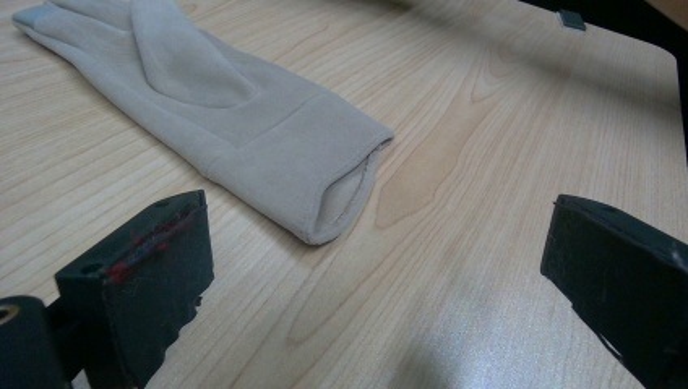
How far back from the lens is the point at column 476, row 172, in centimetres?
I'd say 18.2cm.
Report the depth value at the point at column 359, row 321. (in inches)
4.8in or so.
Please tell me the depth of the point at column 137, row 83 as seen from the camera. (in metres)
I'd say 0.198m.
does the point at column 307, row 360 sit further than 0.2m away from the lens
No
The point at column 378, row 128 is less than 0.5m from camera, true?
Yes
